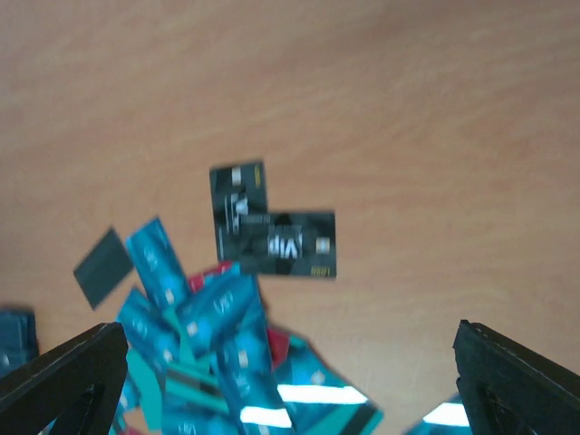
- At what distance from the camera does the spot at pixel (383, 203) appear? Use inches. Say it as you would aloud.
- Ten inches
- Checking: how far is the spot at pixel (195, 231) from the spot at pixel (228, 53)? Use inches. Say it as you would aloud.
- Six inches
- Find the distance between the spot at pixel (25, 47) and the spot at pixel (219, 340). Use inches. Say it as you would aloud.
- Sixteen inches
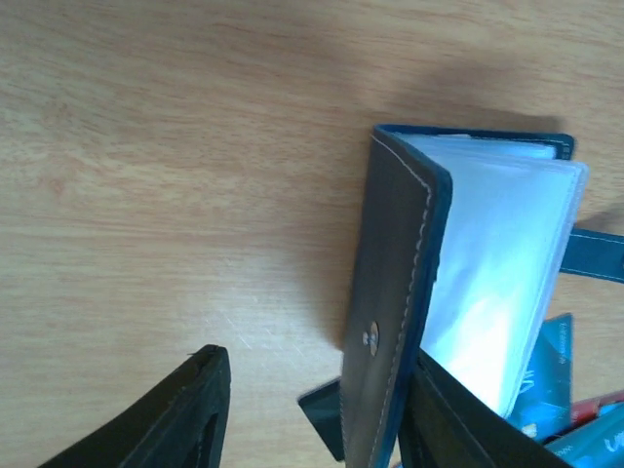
- At what distance from the camera does the spot at pixel (16, 328) appear? Use inches. Say it as you would aloud.
- Six inches
- Checking: how far is the spot at pixel (417, 182) from the spot at pixel (16, 328)? Use inches. Say it as you would aloud.
- Six inches
- Find the distance between the spot at pixel (401, 291) and the spot at pixel (112, 202). Use inches. Say it as you would aloud.
- Four inches
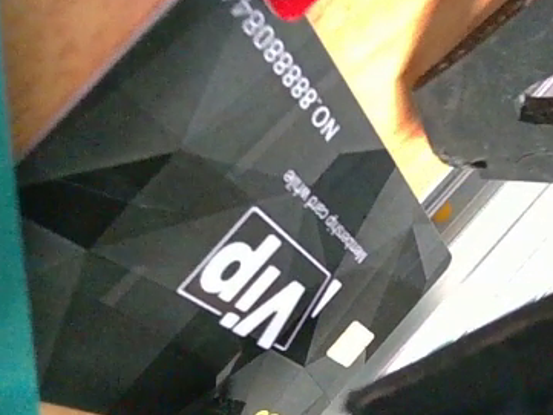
- At what distance from the camera does the spot at pixel (346, 216) appear? Use inches. Say it as you would aloud.
- Four inches
- Find the distance between the spot at pixel (163, 100) and the spot at pixel (504, 83). Use inches. Say it as you would aloud.
- Two inches
